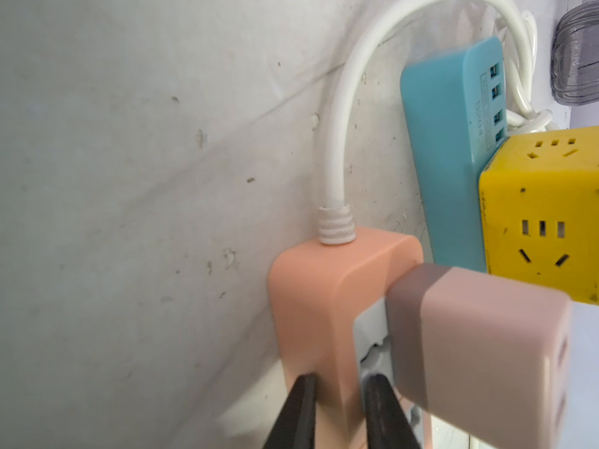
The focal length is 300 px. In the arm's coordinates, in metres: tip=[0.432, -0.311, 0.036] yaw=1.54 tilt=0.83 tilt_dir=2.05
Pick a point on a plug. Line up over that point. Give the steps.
Plug: pixel (478, 329)
Where the gripper would land: (344, 391)
Gap right in the picture ~ 0.019 m
Gap up in the picture ~ 0.025 m
Picture right, in the arm's axes = (cos(yaw), sin(yaw)) = (cos(1.54), sin(1.54)) = (0.031, 1.000)
Picture up, in the arm's axes = (-sin(yaw), cos(yaw)) = (-1.000, 0.031)
Move = gap right * picture right + gap up * picture up = 0.019 * (0.031, 1.000) + 0.025 * (-1.000, 0.031) = (-0.024, 0.020) m
Goal = tip + move = (0.432, -0.311) + (-0.024, 0.020) = (0.408, -0.291) m
Distance to move = sqrt((-0.024)**2 + 0.020**2) = 0.031 m
Lined up before the move (within 0.02 m)? 0.031 >= 0.02, so no
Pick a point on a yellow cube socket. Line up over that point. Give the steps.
Yellow cube socket: pixel (571, 188)
Where the gripper would land: (344, 391)
Gap right in the picture ~ 0.089 m
Gap up in the picture ~ 0.062 m
Picture right, in the arm's axes = (cos(yaw), sin(yaw)) = (cos(1.54), sin(1.54)) = (0.031, 1.000)
Picture up, in the arm's axes = (-sin(yaw), cos(yaw)) = (-1.000, 0.031)
Move = gap right * picture right + gap up * picture up = 0.089 * (0.031, 1.000) + 0.062 * (-1.000, 0.031) = (-0.059, 0.091) m
Goal = tip + move = (0.432, -0.311) + (-0.059, 0.091) = (0.373, -0.220) m
Distance to move = sqrt((-0.059)**2 + 0.091**2) = 0.108 m
Lined up before the move (within 0.02 m)? 0.108 >= 0.02, so no
